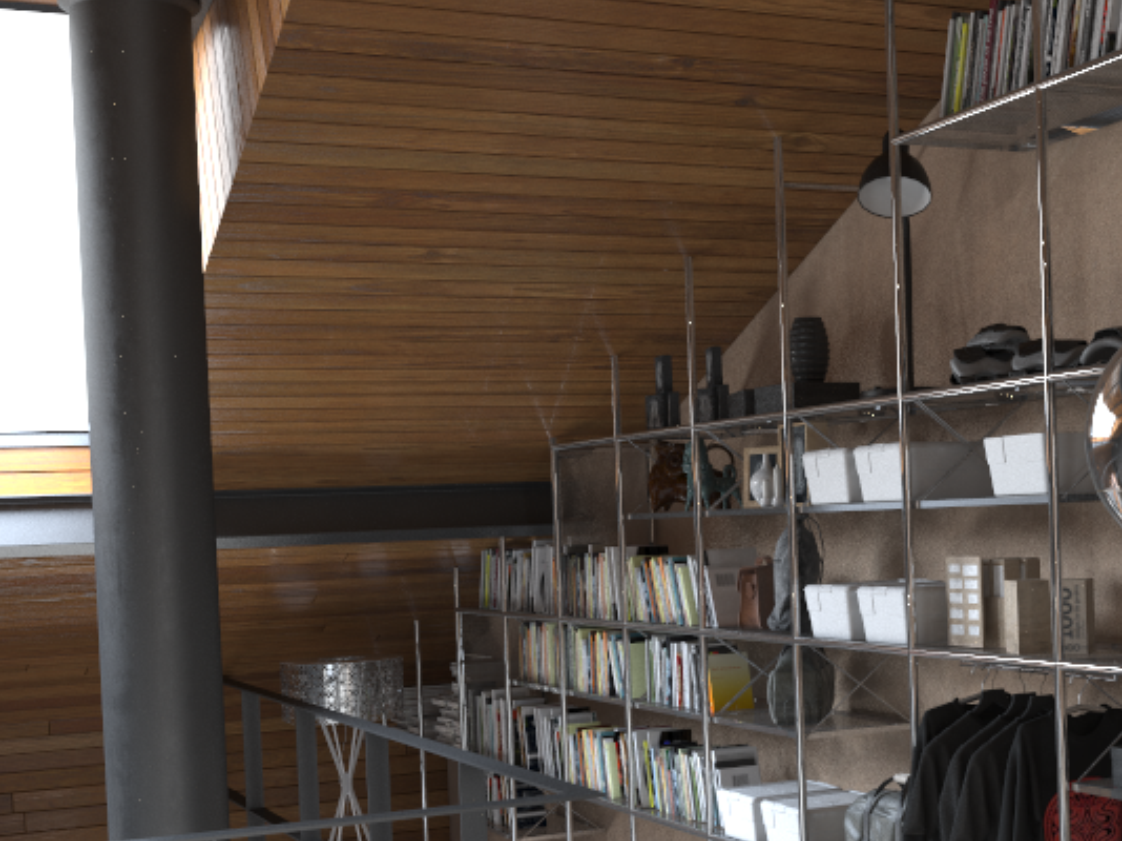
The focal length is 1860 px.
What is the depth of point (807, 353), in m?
4.909
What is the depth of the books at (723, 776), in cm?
553.5
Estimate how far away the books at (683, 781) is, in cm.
568.3
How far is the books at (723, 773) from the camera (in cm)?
554.3
